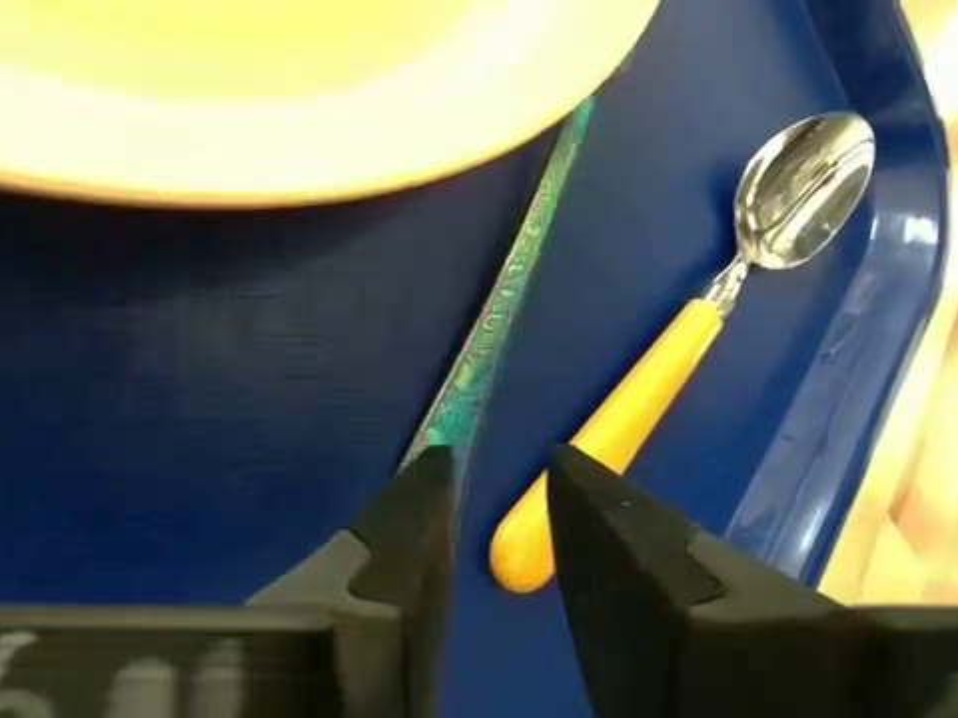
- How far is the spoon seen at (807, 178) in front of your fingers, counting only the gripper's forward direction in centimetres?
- about 11 cm
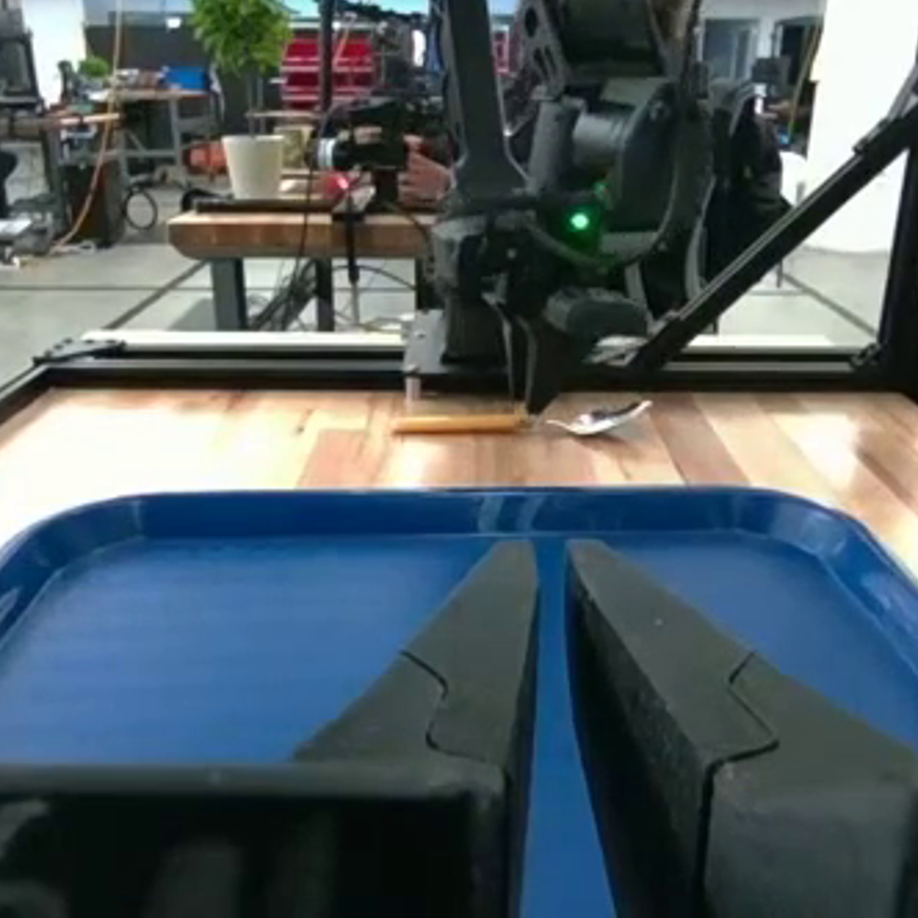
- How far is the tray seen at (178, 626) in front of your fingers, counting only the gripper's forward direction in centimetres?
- about 27 cm
